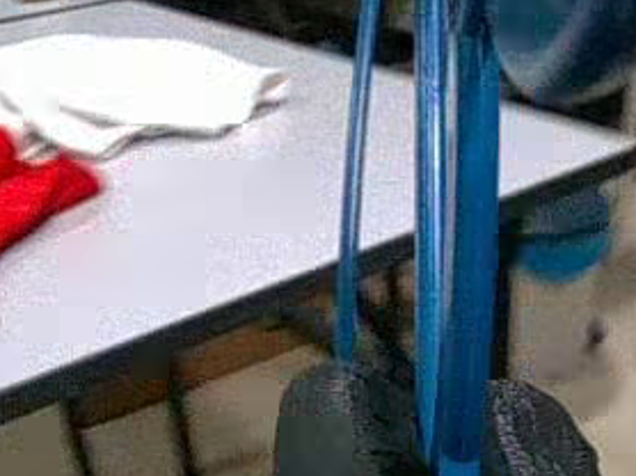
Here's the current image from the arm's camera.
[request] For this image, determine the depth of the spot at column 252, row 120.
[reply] The depth is 0.674 m.
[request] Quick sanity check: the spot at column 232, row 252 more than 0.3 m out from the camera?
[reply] Yes
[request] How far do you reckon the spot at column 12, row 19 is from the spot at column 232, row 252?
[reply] Best guess: 0.699 m.
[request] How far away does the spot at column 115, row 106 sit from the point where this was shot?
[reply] Maybe 0.662 m.
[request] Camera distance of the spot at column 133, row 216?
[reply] Looks like 0.531 m.
